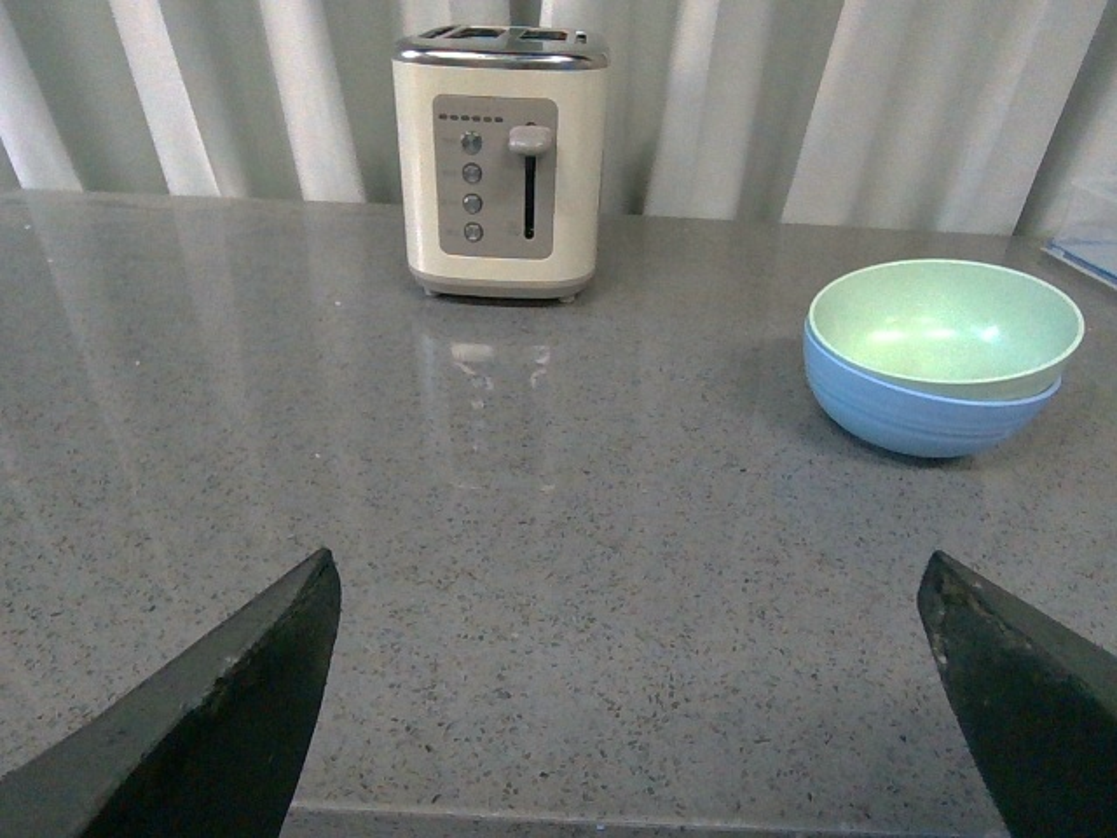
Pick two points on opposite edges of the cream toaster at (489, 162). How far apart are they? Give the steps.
Physical size ≈ 14.2 cm
Edge pixels: (400, 162), (601, 162)
Size in pixels = 601 - 400 = 201 px
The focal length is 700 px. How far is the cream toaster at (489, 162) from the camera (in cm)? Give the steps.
Distance from the camera = focal length × physical size / size in pixels = 700 × 14.2 / 201 = 49.5 cm
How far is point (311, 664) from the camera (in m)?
0.090
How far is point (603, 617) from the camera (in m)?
0.282
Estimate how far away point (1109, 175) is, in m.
0.737
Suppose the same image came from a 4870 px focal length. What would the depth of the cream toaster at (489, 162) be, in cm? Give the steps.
Distance from the camera = focal length × physical size / size in pixels = 4870 × 14.2 / 201 = 344.0 cm
